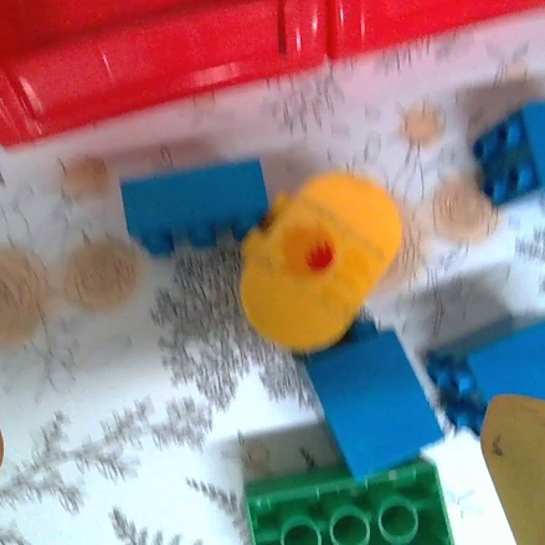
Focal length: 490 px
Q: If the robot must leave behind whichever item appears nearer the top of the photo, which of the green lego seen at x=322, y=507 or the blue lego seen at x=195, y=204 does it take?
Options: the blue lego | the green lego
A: the green lego
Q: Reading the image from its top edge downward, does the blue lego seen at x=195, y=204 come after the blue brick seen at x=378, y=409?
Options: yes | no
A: no
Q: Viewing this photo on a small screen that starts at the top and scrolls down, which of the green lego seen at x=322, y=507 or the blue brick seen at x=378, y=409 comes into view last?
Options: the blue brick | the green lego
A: the green lego
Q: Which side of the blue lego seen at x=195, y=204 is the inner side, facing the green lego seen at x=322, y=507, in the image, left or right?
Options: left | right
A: right
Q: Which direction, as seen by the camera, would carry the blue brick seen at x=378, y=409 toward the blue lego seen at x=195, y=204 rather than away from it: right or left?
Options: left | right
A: left
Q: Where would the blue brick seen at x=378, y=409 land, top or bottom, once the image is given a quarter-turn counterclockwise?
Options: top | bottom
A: top
